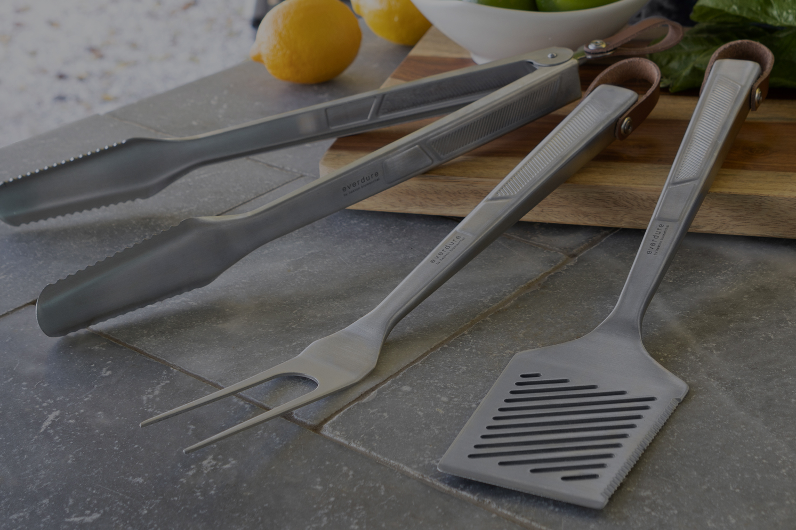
Query: Set the gripper width for the brown leather hanging loop at pixel (x=632, y=34): how wide is it? Answer in cm.
Result: 2.1
Query: How far off is the stainless steel tongs at pixel (x=305, y=203) from whoever took this picture? Answer in cm.
Result: 59.2
Query: Check which of the wooden chopping board and the brown leather hanging loop at pixel (x=632, y=34) is farther from the camera.
Result: brown leather hanging loop
